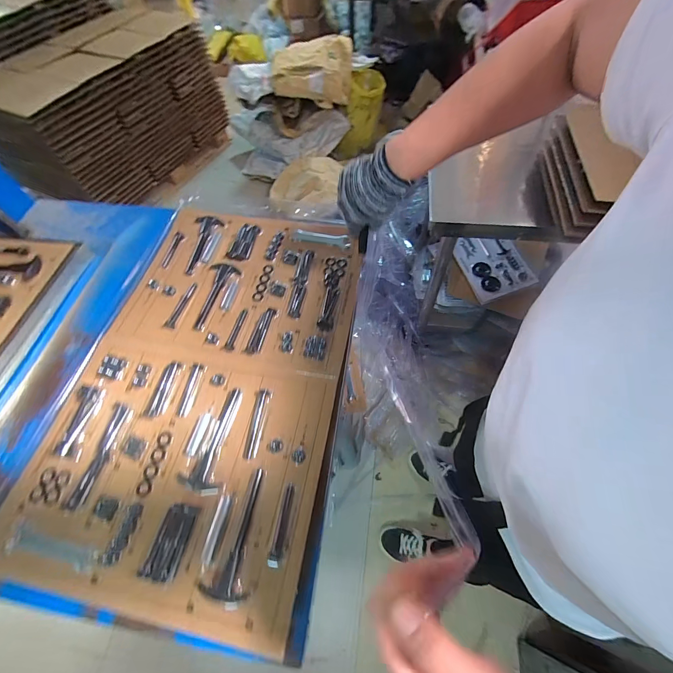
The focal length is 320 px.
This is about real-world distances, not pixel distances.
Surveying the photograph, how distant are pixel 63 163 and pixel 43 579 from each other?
96.49 inches

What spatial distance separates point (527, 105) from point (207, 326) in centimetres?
51.7

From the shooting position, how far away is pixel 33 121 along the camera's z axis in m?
1.774

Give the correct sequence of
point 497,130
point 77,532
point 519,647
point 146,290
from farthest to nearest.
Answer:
point 519,647 → point 146,290 → point 77,532 → point 497,130

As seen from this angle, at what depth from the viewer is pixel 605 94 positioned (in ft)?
0.837

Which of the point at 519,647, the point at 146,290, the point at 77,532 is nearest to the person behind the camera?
the point at 77,532

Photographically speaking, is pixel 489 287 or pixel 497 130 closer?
pixel 497 130

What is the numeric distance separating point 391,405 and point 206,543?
1.105 meters

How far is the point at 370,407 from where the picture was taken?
1409mm

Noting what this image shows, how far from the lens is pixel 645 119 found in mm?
226

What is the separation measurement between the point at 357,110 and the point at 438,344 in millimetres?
1813

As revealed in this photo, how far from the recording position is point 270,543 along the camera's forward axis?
1.217 feet

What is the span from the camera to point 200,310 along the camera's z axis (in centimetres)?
54.7

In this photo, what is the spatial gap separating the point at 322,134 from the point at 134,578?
2528 millimetres

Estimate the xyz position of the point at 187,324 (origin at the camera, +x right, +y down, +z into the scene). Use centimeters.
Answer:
(-24.6, -2.1, 53.3)

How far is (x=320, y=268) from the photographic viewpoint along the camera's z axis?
0.582 meters

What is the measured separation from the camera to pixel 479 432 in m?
0.472

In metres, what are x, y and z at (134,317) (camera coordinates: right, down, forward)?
(-0.344, -0.034, 0.551)

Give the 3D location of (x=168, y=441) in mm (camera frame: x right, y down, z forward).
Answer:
(-232, 145, 452)

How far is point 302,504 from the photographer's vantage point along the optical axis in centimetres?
40.8

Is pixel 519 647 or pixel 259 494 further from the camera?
pixel 519 647

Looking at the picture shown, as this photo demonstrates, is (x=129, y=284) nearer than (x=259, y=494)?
No

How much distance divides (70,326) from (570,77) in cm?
81.7
